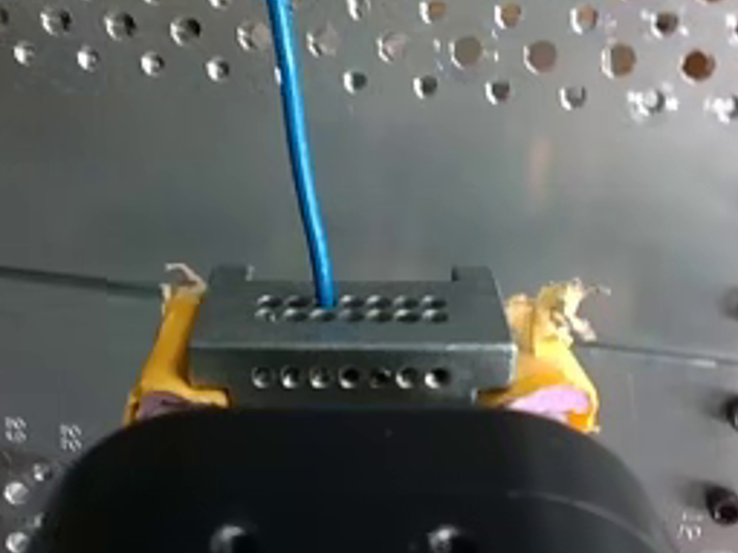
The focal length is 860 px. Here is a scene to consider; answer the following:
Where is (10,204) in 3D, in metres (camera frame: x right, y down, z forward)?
(-0.113, -0.023, 0.271)

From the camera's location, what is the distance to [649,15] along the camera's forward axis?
0.746 ft

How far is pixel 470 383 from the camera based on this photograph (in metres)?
0.115

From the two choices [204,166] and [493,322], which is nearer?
[493,322]

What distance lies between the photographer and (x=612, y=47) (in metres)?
0.231

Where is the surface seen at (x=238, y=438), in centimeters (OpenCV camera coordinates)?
(-1.3, 1.6, 8.4)

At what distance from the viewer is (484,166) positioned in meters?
0.245

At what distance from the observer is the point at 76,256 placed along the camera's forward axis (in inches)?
10.72

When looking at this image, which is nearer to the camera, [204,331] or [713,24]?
[204,331]

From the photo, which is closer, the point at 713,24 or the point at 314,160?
the point at 713,24

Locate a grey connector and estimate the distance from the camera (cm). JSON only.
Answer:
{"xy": [345, 325], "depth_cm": 11.6}

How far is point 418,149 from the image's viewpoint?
0.246 meters

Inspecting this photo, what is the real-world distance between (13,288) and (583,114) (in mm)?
185

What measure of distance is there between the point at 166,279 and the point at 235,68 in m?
0.069

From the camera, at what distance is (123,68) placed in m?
0.253

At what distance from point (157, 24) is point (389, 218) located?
87 mm

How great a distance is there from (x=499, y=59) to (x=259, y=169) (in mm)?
76

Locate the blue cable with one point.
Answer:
[296, 96]

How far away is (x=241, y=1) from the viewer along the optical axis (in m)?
0.243
